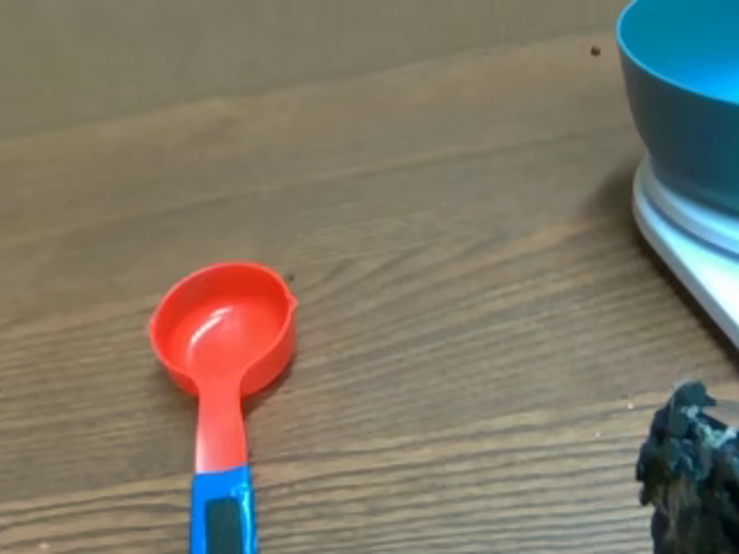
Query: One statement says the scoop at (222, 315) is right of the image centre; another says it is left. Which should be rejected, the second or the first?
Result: the first
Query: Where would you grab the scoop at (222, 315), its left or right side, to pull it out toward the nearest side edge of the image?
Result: left
